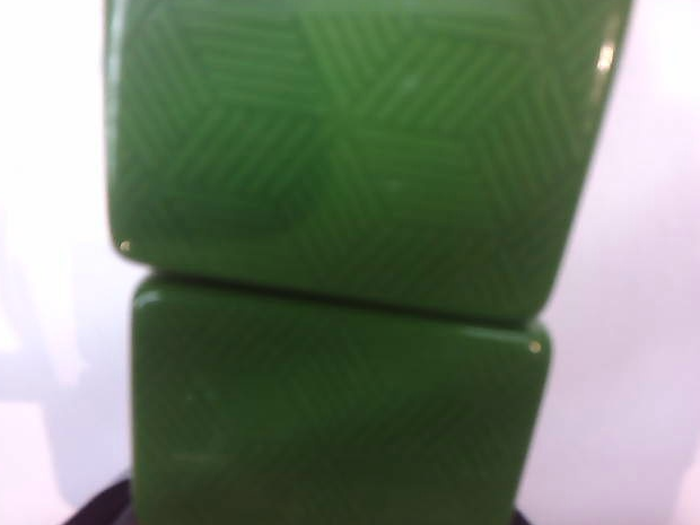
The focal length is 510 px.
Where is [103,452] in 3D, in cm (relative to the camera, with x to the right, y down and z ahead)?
(-5.4, 4.2, 11.3)

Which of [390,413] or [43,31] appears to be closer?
[390,413]

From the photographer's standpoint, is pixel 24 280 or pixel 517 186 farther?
pixel 24 280

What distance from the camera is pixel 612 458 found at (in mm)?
106

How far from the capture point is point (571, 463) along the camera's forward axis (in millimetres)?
107

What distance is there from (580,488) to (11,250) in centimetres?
12.5

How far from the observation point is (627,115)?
0.09 meters

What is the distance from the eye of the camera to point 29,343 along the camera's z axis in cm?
10.6

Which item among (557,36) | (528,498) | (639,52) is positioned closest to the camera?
(557,36)

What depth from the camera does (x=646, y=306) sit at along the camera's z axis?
95 mm

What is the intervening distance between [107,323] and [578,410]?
9.6 cm

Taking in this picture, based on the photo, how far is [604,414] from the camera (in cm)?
10.3

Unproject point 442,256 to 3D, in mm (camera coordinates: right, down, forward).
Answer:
(8, -1, 47)

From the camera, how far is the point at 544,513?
111mm

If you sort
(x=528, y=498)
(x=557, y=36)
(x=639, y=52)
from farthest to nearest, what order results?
(x=528, y=498), (x=639, y=52), (x=557, y=36)

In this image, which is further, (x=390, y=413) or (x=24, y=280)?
(x=24, y=280)

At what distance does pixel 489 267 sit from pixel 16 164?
0.09 meters

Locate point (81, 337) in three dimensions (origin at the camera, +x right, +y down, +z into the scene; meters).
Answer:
(-0.054, 0.015, 0.105)

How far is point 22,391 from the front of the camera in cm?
11.0

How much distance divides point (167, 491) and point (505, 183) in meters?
0.05

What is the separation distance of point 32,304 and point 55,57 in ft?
0.16

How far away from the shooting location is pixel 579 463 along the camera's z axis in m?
0.11

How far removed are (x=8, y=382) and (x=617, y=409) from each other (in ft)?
0.41
